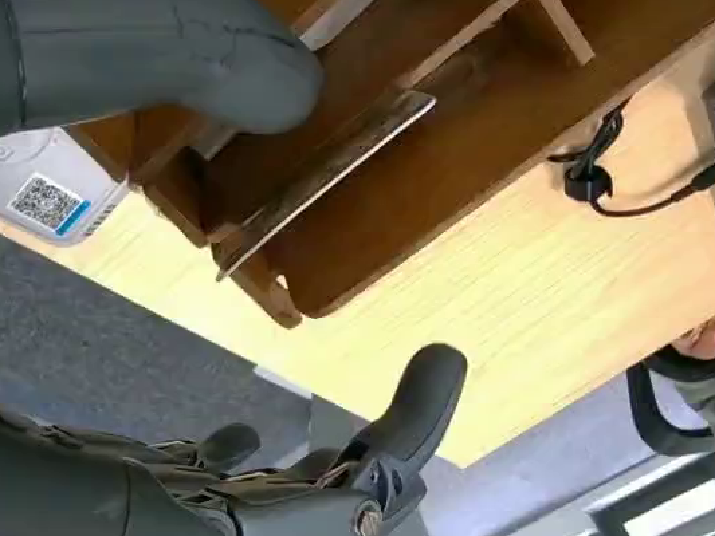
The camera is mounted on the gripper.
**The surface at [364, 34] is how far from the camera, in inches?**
6.2 inches

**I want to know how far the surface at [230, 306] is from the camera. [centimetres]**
34.4 centimetres

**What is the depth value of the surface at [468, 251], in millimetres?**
374 millimetres

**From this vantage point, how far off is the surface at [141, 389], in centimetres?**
158.0 centimetres

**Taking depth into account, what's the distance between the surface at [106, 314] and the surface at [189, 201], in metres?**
1.356 metres

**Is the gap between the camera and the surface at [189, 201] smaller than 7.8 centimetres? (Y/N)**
N

